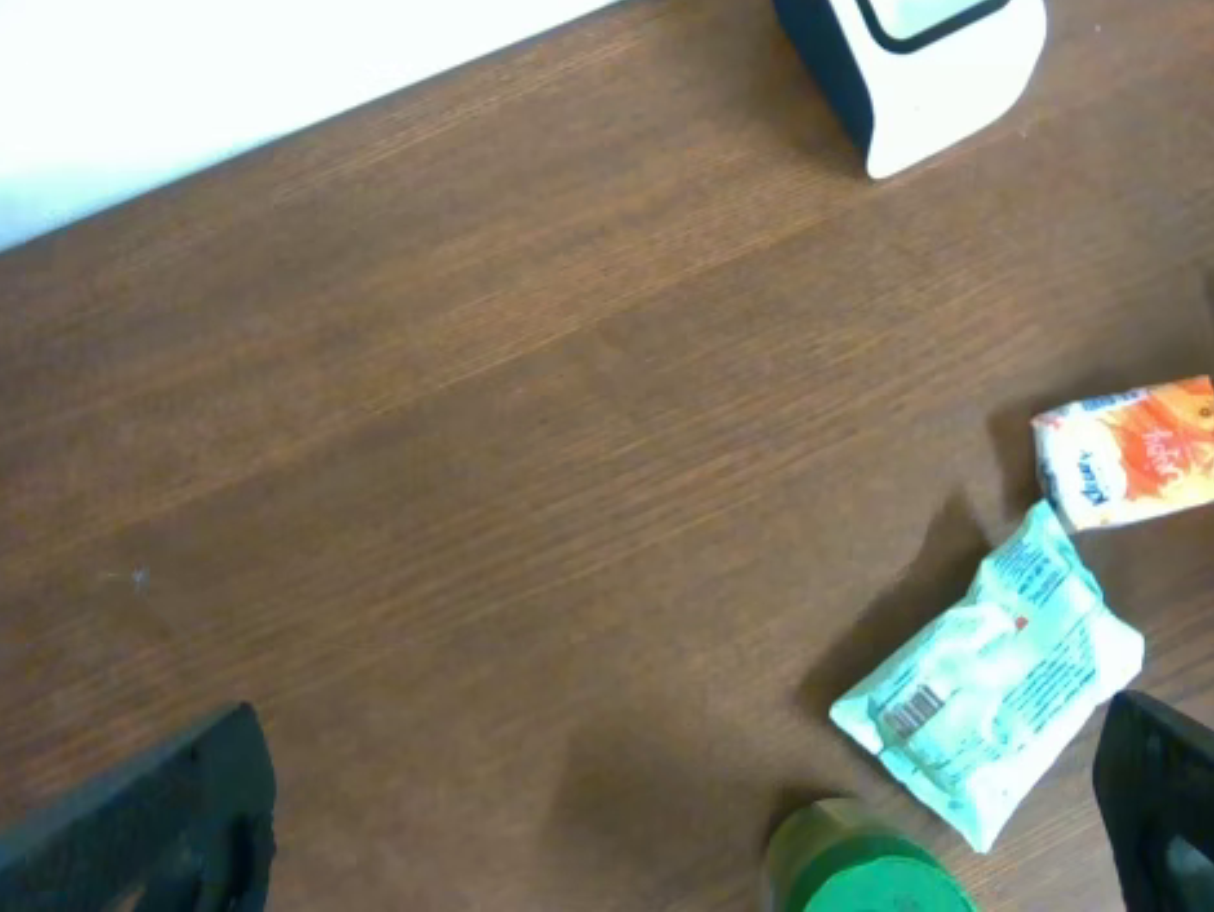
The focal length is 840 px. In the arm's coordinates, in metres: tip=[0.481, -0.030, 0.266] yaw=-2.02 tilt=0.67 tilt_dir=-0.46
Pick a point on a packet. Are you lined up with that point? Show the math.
Packet: pixel (972, 706)
Going straight down, the gripper lands at: (681, 661)
Offset right in the picture ≈ 0.118 m
Offset up in the picture ≈ -0.016 m
Picture right, in the arm's axes = (cos(yaw), sin(yaw)) = (cos(-2.02), sin(-2.02)) = (-0.434, -0.901)
Picture up, in the arm's axes = (-sin(yaw), cos(yaw)) = (0.901, -0.434)
Move = offset right * picture right + offset up * picture up = 0.118 * (-0.434, -0.901) + (-0.016) * (0.901, -0.434) = (-0.066, -0.099) m
Goal = tip + move = (0.481, -0.030) + (-0.066, -0.099) = (0.415, -0.129) m
Length of the move = sqrt((-0.066)^2 + (-0.099)^2) = 0.119 m
Lined up (within 0.02 m)? 0.119 >= 0.02, so no
